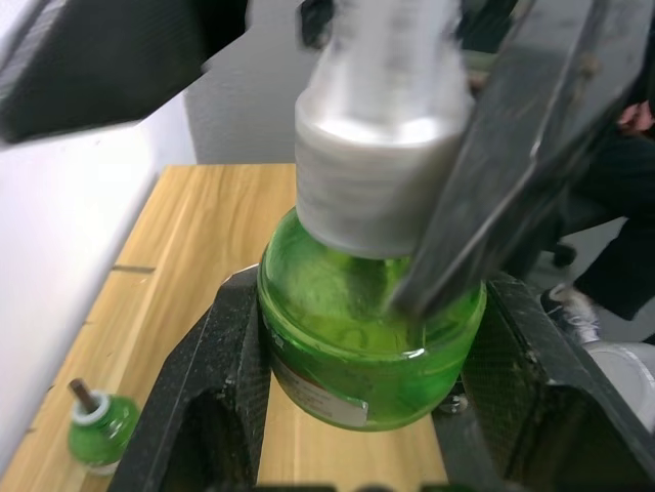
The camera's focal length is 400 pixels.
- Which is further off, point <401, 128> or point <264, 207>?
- Point <264, 207>.
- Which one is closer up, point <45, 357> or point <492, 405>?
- Point <492, 405>.
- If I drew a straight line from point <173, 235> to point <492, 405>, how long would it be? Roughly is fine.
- Approximately 44 cm.
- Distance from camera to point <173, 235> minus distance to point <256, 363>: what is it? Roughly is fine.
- Approximately 39 cm.
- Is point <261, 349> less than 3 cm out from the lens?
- Nope.
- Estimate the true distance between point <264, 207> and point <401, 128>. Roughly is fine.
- Approximately 46 cm.
